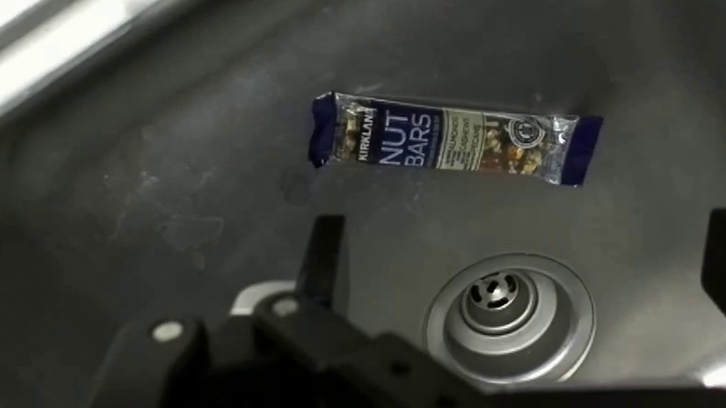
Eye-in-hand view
1. If I'm looking through this camera, how far away is the packet at (454,142)?
a) 248 millimeters
b) 359 millimeters
b)
2. I want to know how far the surface at (88,111) is from the packet at (454,142).
a) 737 millimeters
b) 378 millimeters
c) 194 millimeters
c)
3. How far is the surface at (489,336) from where the picture was taken?
a) 473 millimeters
b) 689 millimeters
a)
4. I'm wondering how far the surface at (689,251) is from the surface at (378,21).
a) 163 millimeters
b) 387 millimeters
c) 251 millimeters
d) 596 millimeters
c)
5. Report the depth value at the surface at (327,229).
a) 151 millimeters
b) 78 millimeters
a)
6. Which of the two, the surface at (88,111) or the surface at (689,251), is further from the camera?
a) the surface at (88,111)
b) the surface at (689,251)
b)
7. How far off is the surface at (616,23) from whoever took this picture?
a) 677 millimeters
b) 185 millimeters
c) 354 millimeters
c)
8. What's the camera's distance to the surface at (295,99)?
a) 363 millimeters
b) 573 millimeters
a)
